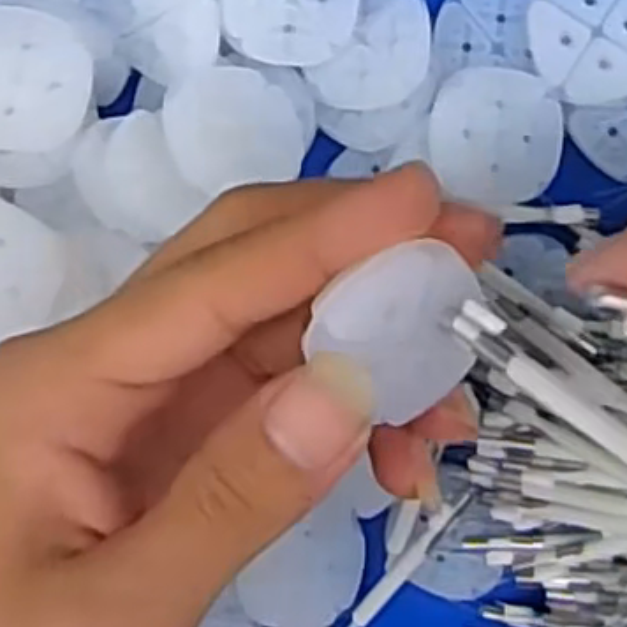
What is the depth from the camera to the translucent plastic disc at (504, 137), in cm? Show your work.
Edges: (495, 66), (495, 207)
Real size across the line of sight ≈ 3.7 cm
Size in pixels = 207 - 66 = 141 px
Focal length ≈ 1070 px
Distance from the camera = focal length · real size / size in pixels = 1070 · 3.7 / 141 = 28.1 cm
